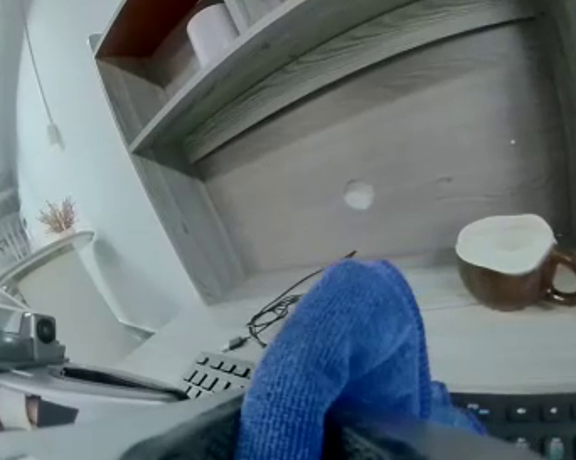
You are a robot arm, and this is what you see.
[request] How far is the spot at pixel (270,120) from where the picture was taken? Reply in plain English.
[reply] The spot at pixel (270,120) sits about 17 inches away.
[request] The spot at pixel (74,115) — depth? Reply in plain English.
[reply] It's about 36 inches away.
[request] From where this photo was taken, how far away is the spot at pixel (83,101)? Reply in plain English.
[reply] It's 33 inches away.
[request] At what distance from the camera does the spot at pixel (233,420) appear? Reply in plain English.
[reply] Close to 3 inches.
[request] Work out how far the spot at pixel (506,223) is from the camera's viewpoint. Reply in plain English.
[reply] That's 9 inches.
